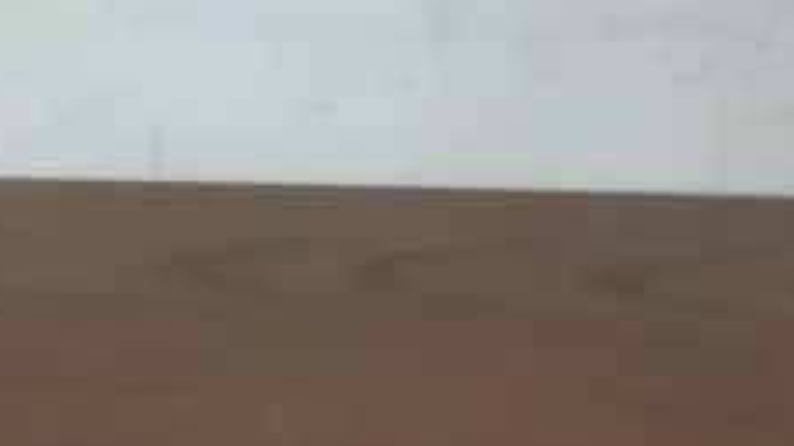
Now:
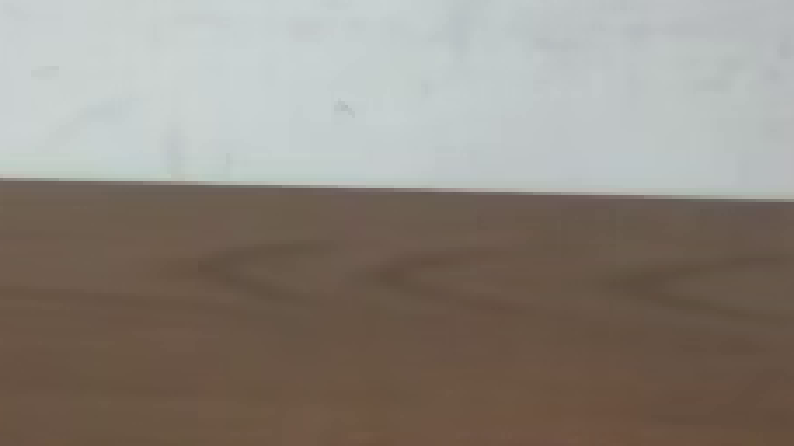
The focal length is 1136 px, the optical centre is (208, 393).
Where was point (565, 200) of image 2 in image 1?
[546, 197]
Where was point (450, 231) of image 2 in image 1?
[432, 228]
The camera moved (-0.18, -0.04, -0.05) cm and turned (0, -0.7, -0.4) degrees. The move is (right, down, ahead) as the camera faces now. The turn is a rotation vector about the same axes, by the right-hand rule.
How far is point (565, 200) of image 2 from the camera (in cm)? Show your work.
Same point in image 1: (546, 197)
Lens distortion: small
With the camera's turn undone = (546, 197) rotated by (0, 0.7, 0.4) degrees = (563, 199)
Disparity in x = 563 − 565 = -2 px, too small to triangulate
Depth ≈ 59.6 cm
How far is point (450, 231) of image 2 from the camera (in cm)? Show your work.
Same point in image 1: (432, 228)
Lens distortion: small
With the camera's turn undone = (432, 228) rotated by (0, 0.7, 0.4) degrees = (448, 229)
Disparity in x = 448 − 450 = -2 px, too small to triangulate
Depth ≈ 56.3 cm
